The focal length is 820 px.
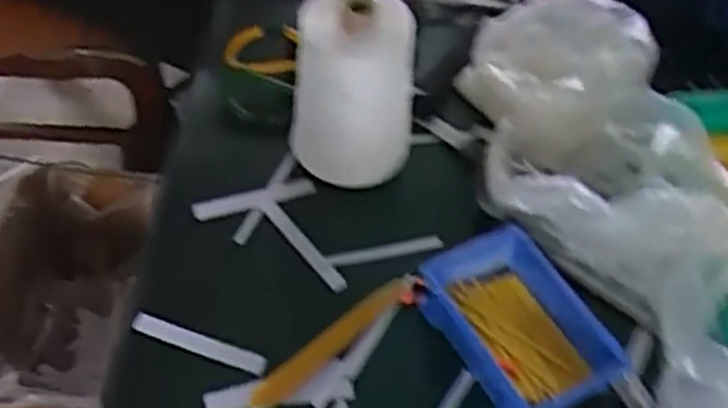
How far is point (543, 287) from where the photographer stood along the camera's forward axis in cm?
67.2

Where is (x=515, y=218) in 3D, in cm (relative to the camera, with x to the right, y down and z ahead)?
(12.5, 1.2, 68.7)

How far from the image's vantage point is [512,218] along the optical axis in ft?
2.27

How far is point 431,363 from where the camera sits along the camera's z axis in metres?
0.66

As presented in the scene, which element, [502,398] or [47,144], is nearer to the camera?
[502,398]

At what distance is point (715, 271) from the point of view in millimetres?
580

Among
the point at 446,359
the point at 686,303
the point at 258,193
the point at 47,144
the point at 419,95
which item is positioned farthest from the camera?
the point at 47,144

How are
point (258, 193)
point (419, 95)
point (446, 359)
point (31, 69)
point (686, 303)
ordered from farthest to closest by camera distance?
point (31, 69), point (419, 95), point (258, 193), point (446, 359), point (686, 303)

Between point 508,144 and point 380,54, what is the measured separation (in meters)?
0.17

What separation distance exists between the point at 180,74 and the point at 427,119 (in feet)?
1.74

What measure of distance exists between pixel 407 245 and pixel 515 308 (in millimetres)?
107

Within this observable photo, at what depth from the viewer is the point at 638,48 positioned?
29.22 inches

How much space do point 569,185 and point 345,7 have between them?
0.22 m

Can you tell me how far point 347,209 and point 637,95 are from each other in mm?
269

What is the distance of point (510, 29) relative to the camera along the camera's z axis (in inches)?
31.76

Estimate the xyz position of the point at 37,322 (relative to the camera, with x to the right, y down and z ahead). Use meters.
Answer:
(-0.441, 0.160, 1.095)

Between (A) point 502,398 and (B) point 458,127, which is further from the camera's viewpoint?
(B) point 458,127

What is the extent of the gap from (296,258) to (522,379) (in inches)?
8.30

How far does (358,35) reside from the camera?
25.26 inches

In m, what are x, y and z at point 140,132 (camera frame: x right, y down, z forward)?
(-0.372, -0.119, 1.354)

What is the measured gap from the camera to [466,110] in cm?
81.3

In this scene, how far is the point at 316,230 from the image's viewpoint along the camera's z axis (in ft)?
2.42

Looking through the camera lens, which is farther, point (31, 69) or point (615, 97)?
point (31, 69)
